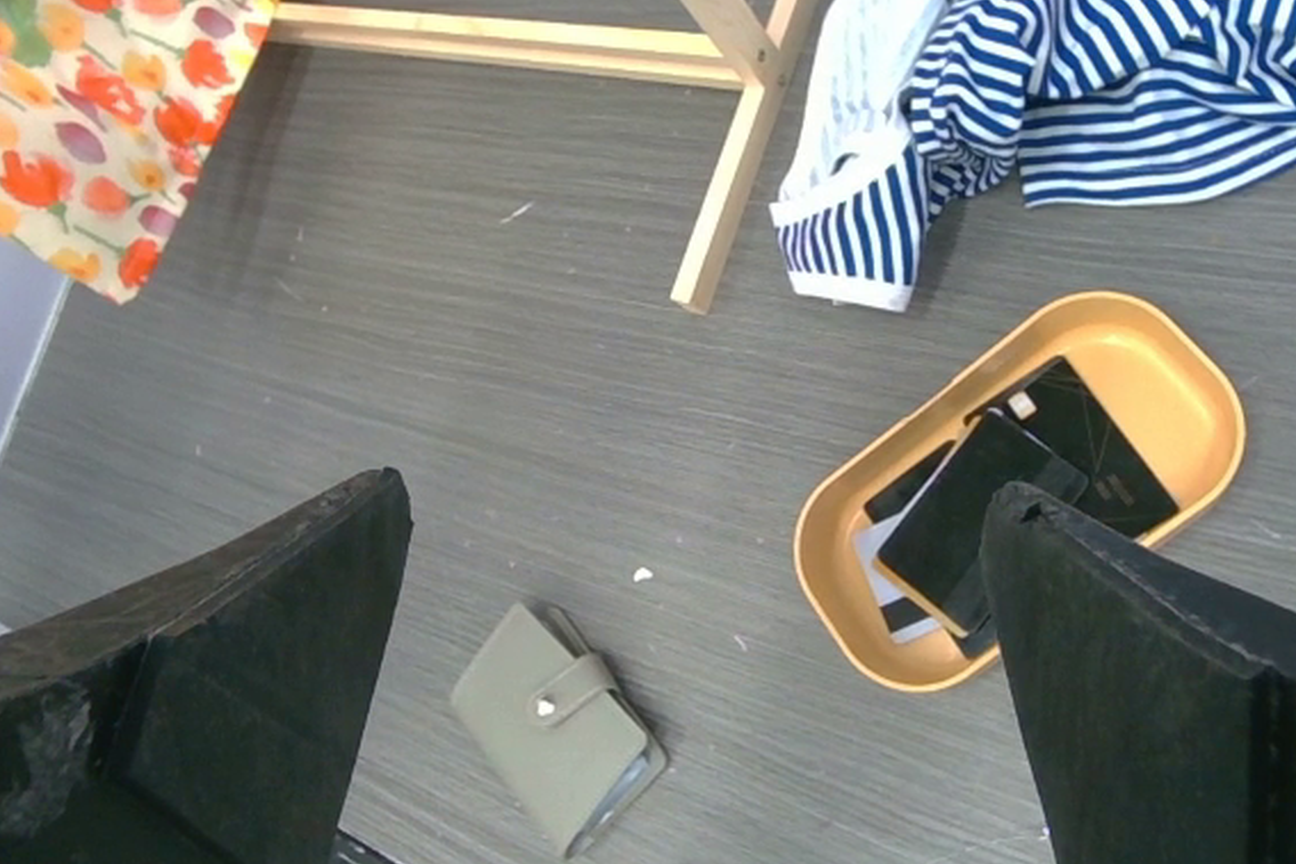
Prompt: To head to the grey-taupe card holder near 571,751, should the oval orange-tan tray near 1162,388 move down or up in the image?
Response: down

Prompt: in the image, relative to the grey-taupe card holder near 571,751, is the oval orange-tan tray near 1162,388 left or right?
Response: right

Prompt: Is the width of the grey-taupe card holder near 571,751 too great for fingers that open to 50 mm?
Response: yes

